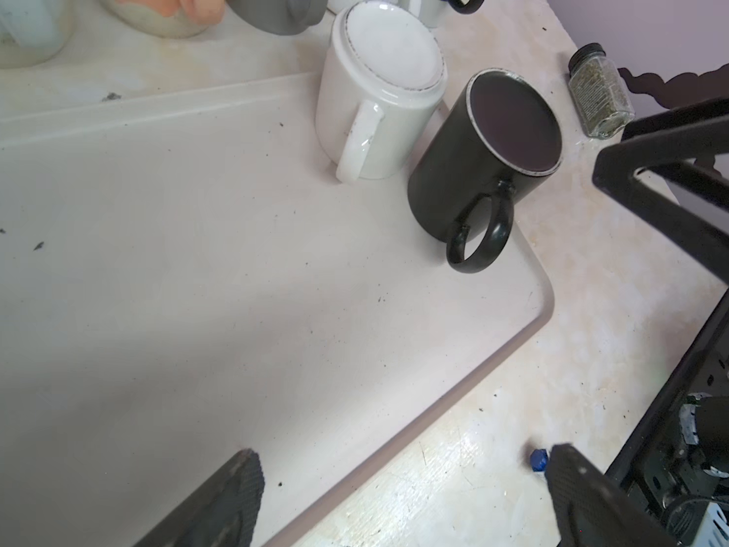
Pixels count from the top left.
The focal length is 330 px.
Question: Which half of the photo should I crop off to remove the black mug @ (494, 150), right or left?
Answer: Right.

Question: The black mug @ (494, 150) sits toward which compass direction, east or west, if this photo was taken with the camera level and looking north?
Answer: East.

